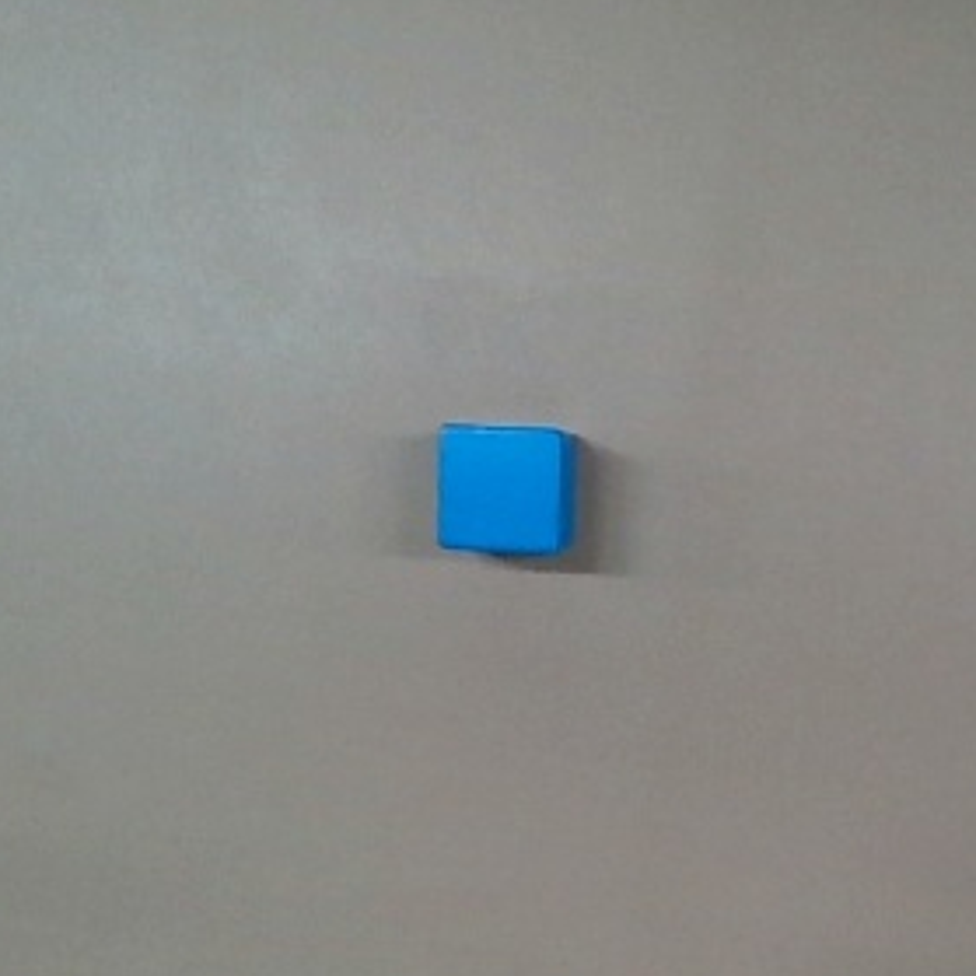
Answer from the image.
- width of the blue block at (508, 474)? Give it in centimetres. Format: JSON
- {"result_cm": 5.4}
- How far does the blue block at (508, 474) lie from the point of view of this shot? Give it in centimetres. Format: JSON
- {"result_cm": 54.7}
